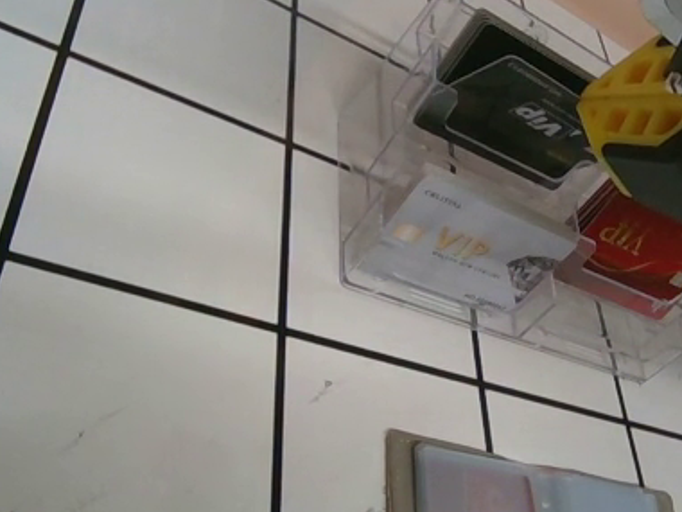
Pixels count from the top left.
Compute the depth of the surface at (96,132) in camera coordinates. The depth is 28.0 cm.
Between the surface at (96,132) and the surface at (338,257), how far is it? Just about 10.8 cm.
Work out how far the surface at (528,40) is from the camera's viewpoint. About 29.4 cm from the camera.
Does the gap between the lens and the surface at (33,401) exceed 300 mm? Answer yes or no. No
